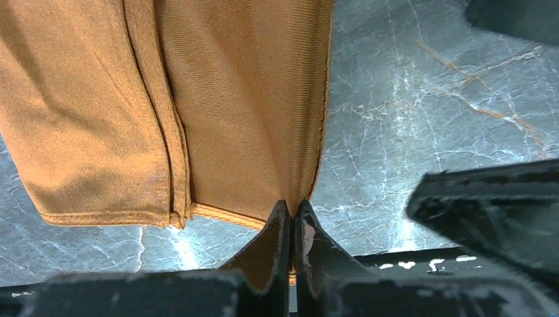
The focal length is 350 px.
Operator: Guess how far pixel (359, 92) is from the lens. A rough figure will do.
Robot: Approx. 15 centimeters
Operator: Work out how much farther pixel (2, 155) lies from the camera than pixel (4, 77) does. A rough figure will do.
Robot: Approx. 3 centimeters
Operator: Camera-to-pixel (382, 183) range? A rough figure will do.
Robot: Approx. 17 centimeters
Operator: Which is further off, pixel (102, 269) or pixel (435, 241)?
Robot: Pixel (102, 269)
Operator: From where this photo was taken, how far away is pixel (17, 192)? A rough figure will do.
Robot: Approx. 20 centimeters
